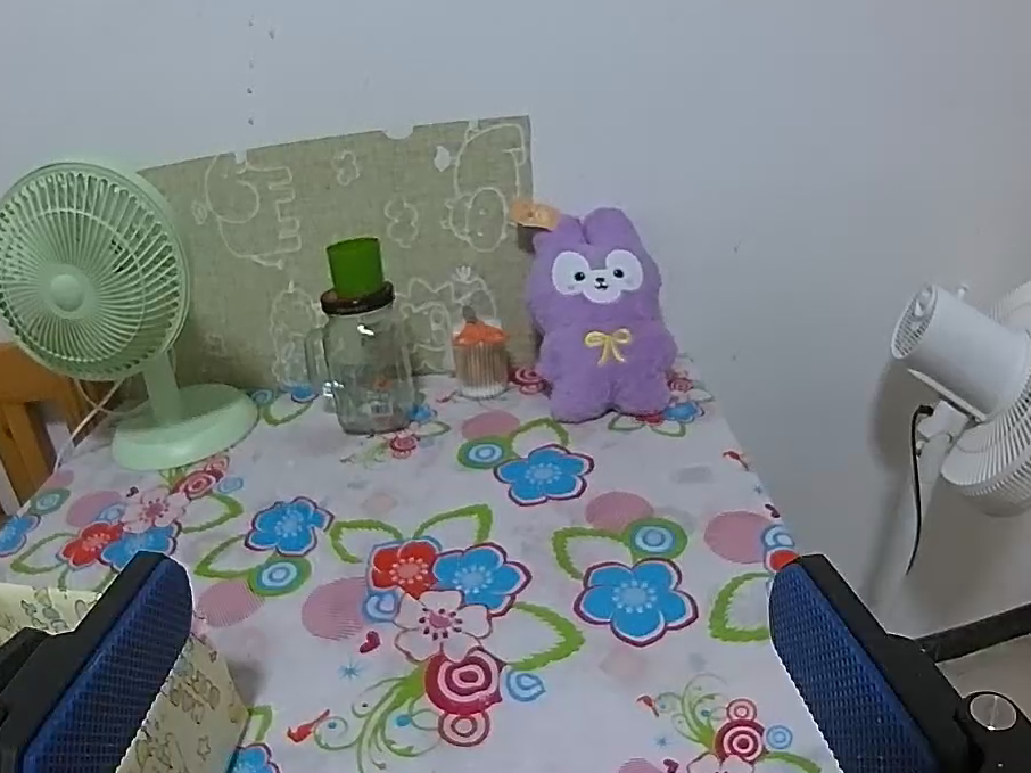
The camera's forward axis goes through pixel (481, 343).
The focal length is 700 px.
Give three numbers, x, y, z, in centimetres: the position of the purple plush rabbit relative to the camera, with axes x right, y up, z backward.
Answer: (11.4, 7.7, -68.0)
